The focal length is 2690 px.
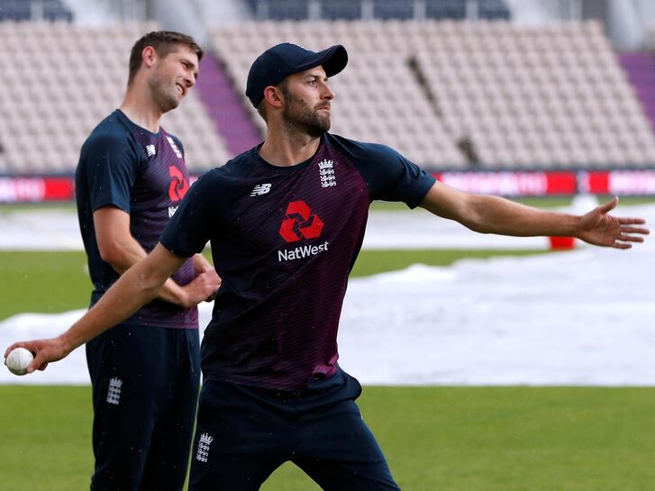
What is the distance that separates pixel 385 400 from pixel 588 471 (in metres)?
4.83

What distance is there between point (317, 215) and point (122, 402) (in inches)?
90.6

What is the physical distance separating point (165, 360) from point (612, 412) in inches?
325

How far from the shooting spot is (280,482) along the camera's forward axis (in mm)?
15757

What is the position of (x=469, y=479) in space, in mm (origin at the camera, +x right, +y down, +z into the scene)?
(835, 1375, 15761)

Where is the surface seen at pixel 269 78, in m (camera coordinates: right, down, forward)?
(-0.21, -0.62, 9.95)

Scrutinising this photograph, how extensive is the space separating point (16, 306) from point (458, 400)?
13237mm

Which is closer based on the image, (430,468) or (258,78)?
(258,78)

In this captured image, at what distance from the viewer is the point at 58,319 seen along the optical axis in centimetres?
2958

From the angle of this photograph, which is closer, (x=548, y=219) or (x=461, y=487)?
(x=548, y=219)

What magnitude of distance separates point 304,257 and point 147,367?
2249 millimetres

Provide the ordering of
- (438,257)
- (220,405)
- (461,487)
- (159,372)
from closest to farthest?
(220,405), (159,372), (461,487), (438,257)

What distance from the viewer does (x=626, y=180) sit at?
79.7m

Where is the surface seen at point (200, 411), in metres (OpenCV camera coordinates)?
(-0.47, 0.61, 9.91)

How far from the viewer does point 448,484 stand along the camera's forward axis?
613 inches

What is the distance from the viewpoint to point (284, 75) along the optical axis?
9.90 meters

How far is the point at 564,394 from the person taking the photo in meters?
21.0

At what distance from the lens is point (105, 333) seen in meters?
12.0

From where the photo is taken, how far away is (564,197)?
79278mm

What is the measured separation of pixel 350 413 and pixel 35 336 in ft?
58.0

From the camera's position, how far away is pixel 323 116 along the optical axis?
9.79m

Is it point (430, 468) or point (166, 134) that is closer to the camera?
point (166, 134)

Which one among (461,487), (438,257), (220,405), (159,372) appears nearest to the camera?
(220,405)
